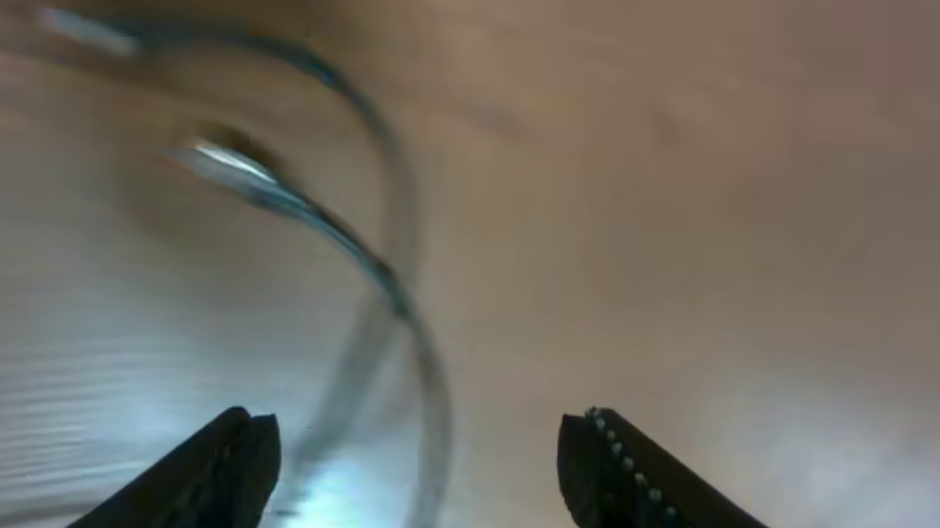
would 3 in of forward travel leave the gripper short of the silver plug at x=229, y=161 Yes.
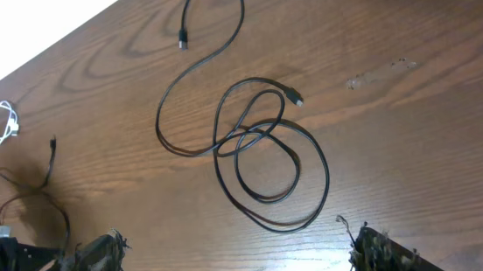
would 40 in of forward travel leave the gripper short of the plug at x=184, y=38 No.
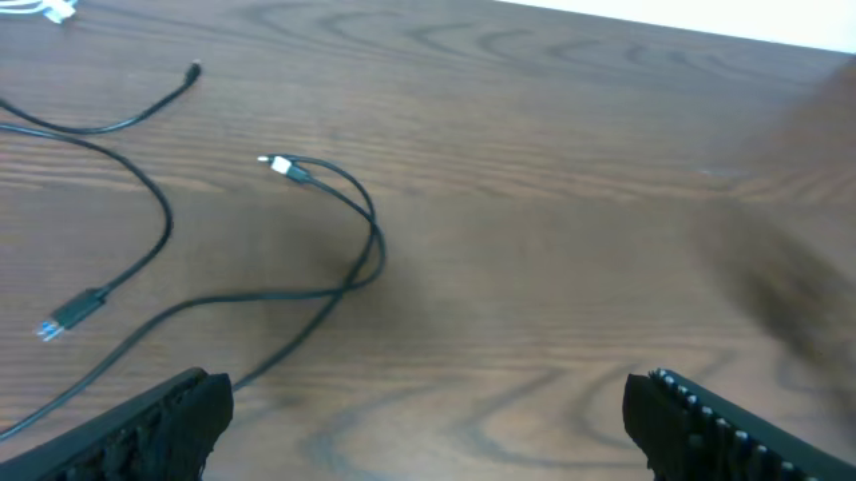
would 4 in of forward travel leave the gripper short of the blue-tipped plug at x=54, y=325 Yes.
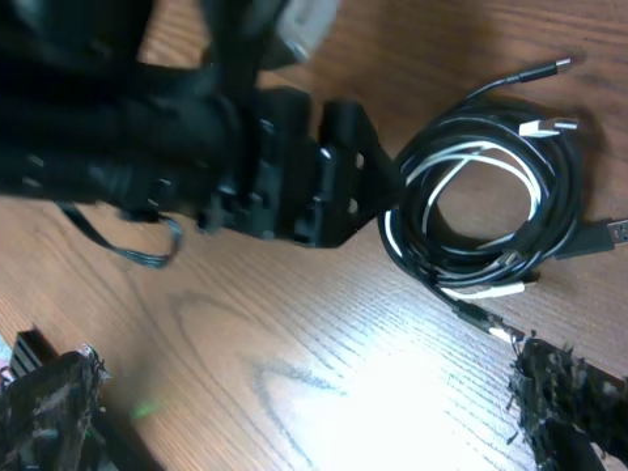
would 10 in of forward travel leave the gripper short of the coil at x=491, y=196 No.
